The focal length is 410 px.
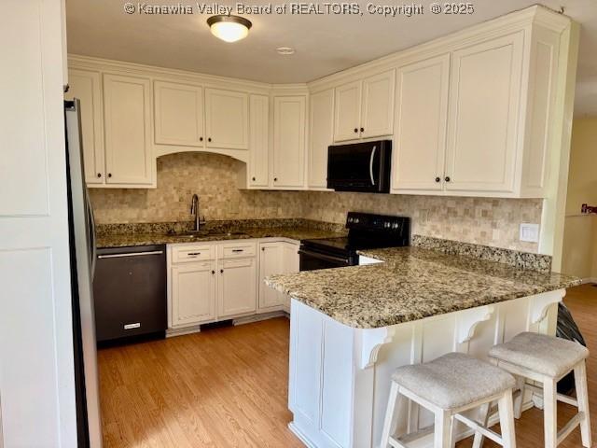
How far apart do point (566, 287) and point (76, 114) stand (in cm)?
263

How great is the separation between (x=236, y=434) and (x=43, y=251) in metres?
1.37

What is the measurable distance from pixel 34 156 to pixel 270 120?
8.65 ft

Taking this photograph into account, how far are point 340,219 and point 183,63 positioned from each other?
206cm

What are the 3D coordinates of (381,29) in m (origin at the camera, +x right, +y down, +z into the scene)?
(0.52, -1.21, 2.54)

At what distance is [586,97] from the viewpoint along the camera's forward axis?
13.7 feet

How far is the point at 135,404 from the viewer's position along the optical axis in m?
2.52

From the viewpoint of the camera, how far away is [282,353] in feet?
10.8

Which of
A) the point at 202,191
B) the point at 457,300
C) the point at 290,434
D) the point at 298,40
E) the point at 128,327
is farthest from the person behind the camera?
the point at 202,191

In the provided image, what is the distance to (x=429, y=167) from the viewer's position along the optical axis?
2.80m

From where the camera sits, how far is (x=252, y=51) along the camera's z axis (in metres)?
3.03

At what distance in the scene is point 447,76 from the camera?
104 inches

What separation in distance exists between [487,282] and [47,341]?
2116 mm

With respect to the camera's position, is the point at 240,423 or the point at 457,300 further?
the point at 240,423

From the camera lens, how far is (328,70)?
3.53 metres

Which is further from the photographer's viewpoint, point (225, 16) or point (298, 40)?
point (298, 40)

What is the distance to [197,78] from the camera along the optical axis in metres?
3.68

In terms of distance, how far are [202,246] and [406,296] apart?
2.24m

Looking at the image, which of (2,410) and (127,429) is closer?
(2,410)

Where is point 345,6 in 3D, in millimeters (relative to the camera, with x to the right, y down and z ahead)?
(257, -1188, 2229)

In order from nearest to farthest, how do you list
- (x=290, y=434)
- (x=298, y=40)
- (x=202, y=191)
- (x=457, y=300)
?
(x=457, y=300)
(x=290, y=434)
(x=298, y=40)
(x=202, y=191)

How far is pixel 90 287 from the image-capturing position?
6.20ft

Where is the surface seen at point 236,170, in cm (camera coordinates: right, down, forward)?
(-65, -56, 430)
